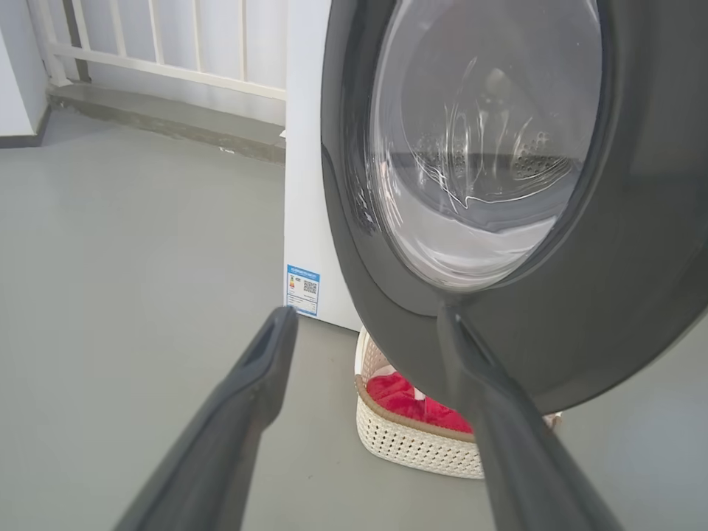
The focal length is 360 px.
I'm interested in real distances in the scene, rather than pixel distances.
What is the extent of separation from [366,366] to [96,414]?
411 millimetres

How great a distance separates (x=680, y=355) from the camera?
795 mm

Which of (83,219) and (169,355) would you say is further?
(83,219)

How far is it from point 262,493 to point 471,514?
0.937 feet

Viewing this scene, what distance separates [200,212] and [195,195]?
0.110 meters

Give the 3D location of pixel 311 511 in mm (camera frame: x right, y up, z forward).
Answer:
(-55, -320, 468)

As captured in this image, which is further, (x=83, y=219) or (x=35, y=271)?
(x=83, y=219)

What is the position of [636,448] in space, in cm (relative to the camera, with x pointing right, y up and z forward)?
(48.5, -31.5, 58.9)

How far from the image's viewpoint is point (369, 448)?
21.00 inches

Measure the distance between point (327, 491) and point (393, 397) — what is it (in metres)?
0.153

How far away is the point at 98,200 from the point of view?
40.72 inches

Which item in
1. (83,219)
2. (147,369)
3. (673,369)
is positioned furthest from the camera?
(83,219)

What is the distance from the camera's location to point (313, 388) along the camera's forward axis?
622 millimetres

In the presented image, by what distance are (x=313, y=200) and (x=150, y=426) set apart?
0.419 m

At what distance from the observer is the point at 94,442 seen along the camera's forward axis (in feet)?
1.661

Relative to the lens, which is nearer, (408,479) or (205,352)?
(408,479)

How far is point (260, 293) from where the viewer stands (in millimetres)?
797

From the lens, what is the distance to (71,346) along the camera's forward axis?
633 mm

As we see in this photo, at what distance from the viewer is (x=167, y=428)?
53.6cm

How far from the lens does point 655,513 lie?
502mm

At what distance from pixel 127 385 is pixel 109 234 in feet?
1.615

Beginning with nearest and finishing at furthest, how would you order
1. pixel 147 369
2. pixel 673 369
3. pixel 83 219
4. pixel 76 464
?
pixel 76 464, pixel 147 369, pixel 673 369, pixel 83 219

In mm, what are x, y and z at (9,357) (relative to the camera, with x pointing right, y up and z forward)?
(-581, -155, 598)
